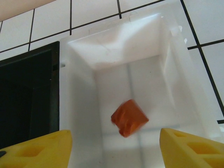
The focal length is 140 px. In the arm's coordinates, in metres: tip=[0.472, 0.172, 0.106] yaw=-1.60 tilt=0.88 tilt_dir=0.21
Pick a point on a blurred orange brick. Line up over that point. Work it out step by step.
Blurred orange brick: at (129, 117)
Spot straight below the gripper: (135, 138)
Gap right in the image ≈ -0.002 m
Gap up in the image ≈ 0.023 m
Image right, in the arm's axes = (cos(yaw), sin(yaw)) = (cos(-1.60), sin(-1.60)) = (-0.029, -1.000)
Image up, in the arm's axes = (-sin(yaw), cos(yaw)) = (1.000, -0.029)
Move = gap right * image right + gap up * image up = -0.002 * (-0.029, -1.000) + 0.023 * (1.000, -0.029) = (0.023, 0.001) m
New position = tip + move = (0.472, 0.172) + (0.023, 0.001) = (0.495, 0.173) m
Distance to move = sqrt(0.023^2 + 0.001^2) = 0.023 m
Lined up already (within 0.02 m)? 0.023 >= 0.02, so no
